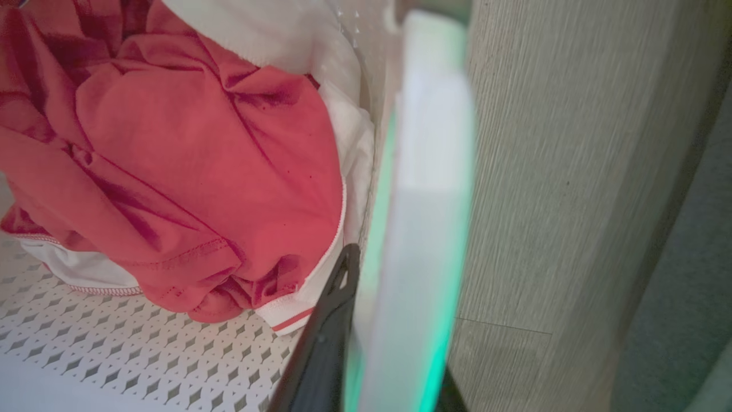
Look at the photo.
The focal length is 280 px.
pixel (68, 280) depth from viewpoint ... 0.185 m
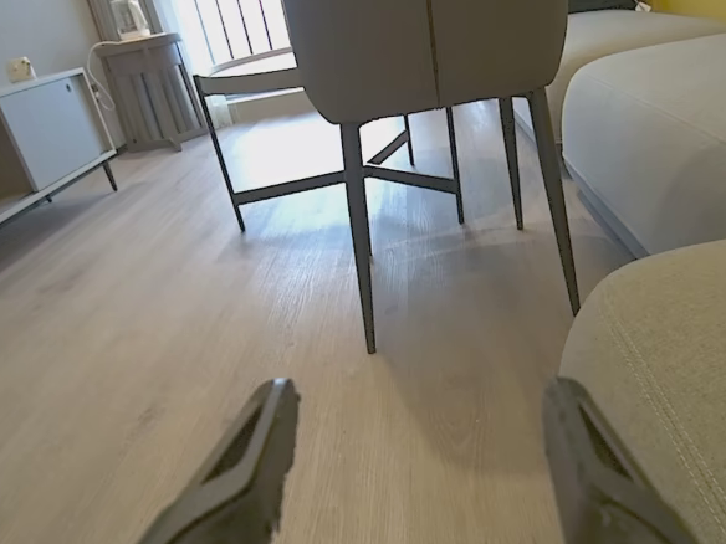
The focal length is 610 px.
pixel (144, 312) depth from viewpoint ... 1.553 m
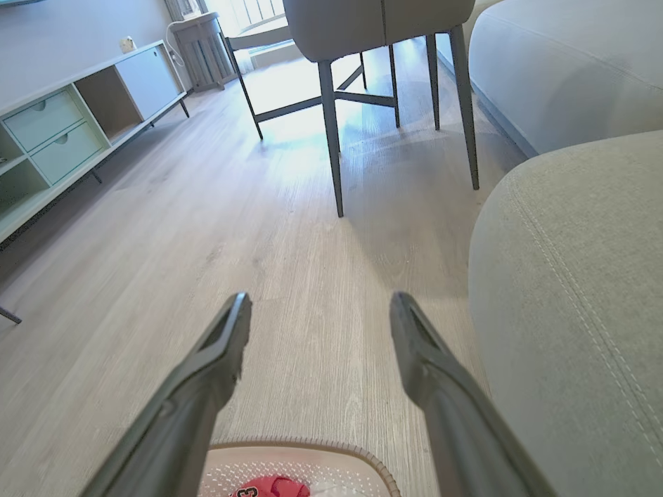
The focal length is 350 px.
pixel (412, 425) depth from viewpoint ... 0.535 m
